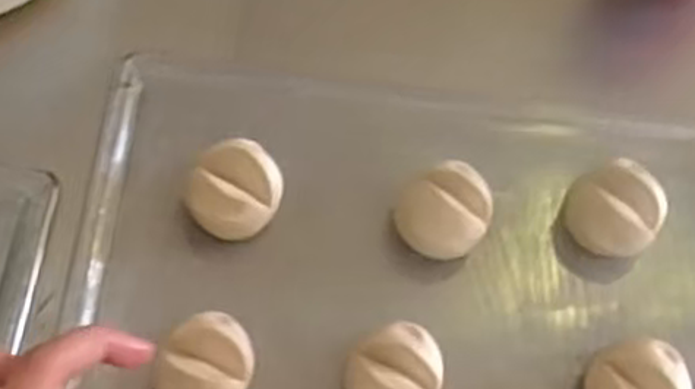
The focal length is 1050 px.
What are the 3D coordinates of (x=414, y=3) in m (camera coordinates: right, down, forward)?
(0.039, -0.110, 0.600)

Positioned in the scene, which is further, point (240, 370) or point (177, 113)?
point (177, 113)

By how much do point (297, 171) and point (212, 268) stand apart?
0.216 ft

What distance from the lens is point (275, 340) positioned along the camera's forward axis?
468 millimetres

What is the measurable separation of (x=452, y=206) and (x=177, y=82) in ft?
0.49

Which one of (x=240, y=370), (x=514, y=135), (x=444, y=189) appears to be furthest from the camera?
(x=514, y=135)

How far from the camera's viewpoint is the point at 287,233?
493mm

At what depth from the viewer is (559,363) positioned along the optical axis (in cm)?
47.5

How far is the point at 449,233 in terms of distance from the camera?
471 mm

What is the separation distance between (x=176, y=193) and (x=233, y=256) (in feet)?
0.13

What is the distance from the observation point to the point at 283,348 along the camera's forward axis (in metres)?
0.47

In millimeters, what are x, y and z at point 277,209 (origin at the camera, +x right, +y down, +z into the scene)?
(-33, 7, 487)

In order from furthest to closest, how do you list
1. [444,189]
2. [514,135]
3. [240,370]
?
[514,135] → [444,189] → [240,370]

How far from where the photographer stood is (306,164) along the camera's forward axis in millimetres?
510

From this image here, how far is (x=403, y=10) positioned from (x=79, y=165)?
21.1cm

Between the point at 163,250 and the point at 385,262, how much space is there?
0.10m

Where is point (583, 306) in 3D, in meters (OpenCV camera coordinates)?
(0.108, 0.051, 0.489)

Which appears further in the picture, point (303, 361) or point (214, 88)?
point (214, 88)

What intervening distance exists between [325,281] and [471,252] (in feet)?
0.23

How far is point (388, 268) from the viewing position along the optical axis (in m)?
0.49

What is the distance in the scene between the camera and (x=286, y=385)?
1.508ft

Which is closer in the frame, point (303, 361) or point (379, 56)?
point (303, 361)

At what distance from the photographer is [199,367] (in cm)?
42.1
